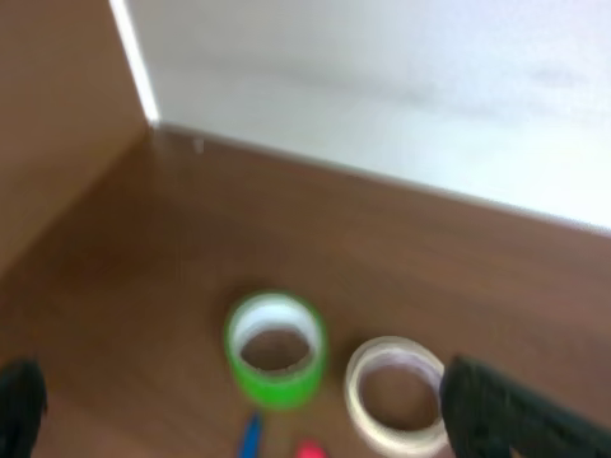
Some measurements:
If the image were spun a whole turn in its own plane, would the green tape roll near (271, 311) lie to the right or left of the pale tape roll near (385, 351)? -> Left.
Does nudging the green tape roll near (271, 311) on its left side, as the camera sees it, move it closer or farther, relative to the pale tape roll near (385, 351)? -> Closer.
